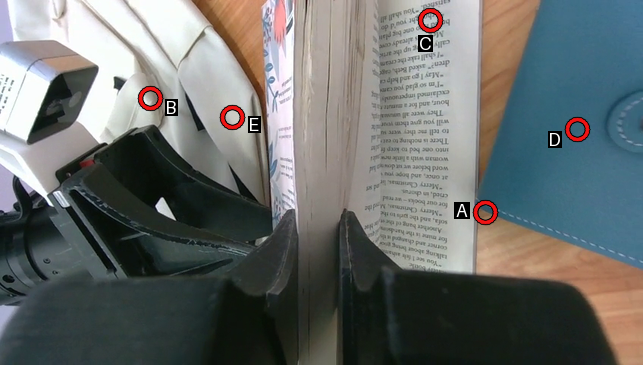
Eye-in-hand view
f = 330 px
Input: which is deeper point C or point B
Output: point B
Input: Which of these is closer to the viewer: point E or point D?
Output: point D
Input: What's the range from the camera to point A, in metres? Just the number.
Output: 0.169
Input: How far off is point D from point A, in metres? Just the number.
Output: 0.058
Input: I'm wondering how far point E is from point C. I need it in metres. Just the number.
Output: 0.151
